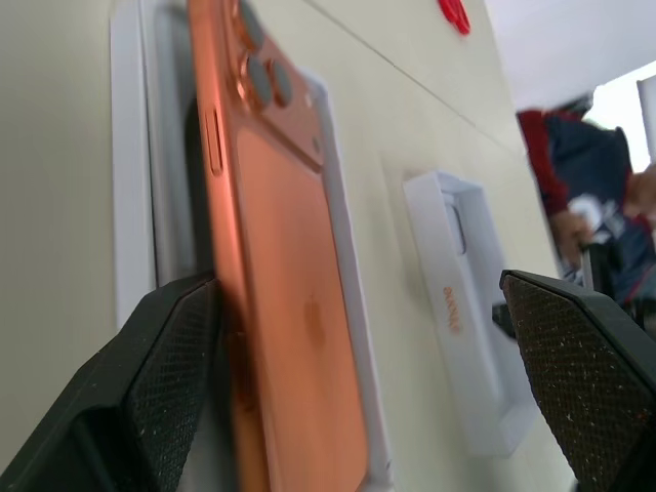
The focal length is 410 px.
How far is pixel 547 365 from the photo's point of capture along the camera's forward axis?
0.081 meters

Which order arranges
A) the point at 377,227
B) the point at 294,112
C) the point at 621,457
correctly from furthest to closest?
the point at 377,227
the point at 294,112
the point at 621,457

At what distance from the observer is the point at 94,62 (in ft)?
0.392

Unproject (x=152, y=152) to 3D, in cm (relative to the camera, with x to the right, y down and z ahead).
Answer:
(-4.8, -2.6, 10.9)

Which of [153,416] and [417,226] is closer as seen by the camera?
[153,416]

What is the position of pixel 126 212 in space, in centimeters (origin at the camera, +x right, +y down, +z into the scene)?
(-5.5, -1.0, 10.9)

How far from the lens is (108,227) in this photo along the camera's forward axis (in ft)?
0.356

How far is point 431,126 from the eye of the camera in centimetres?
34.6

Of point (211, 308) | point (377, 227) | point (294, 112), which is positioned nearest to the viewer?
point (211, 308)

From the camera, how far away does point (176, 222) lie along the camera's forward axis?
0.107 m

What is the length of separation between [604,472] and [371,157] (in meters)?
0.210

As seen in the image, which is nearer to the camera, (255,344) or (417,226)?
(255,344)

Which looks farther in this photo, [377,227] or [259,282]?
[377,227]

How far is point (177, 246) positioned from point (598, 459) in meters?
0.099

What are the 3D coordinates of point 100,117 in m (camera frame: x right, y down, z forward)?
(-0.066, -0.038, 0.116)

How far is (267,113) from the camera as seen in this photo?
0.119 m

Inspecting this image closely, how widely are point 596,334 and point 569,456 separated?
0.084 feet

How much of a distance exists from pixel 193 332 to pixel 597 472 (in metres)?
0.075

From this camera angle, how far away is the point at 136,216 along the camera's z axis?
10.7 cm

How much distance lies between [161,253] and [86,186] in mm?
29

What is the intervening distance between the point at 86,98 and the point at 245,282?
0.075m

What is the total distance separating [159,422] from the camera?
64 mm

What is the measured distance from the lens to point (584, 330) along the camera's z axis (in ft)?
0.225
